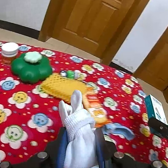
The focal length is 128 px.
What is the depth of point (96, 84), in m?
0.333
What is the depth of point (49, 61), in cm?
31.8
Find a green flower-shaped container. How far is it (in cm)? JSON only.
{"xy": [31, 68], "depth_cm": 24.3}
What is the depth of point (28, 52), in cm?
25.3
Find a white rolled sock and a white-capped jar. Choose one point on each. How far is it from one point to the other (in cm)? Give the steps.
White rolled sock: pixel (78, 137), depth ≈ 10.6 cm
White-capped jar: pixel (9, 53), depth ≈ 23.3 cm
Gap across the image ≈ 20.5 cm
Depth gap = 23.3 − 10.6 = 12.7 cm
Total distance = √(gap across the image² + depth gap²) = √(20.5² + 12.7²) = 24.1 cm
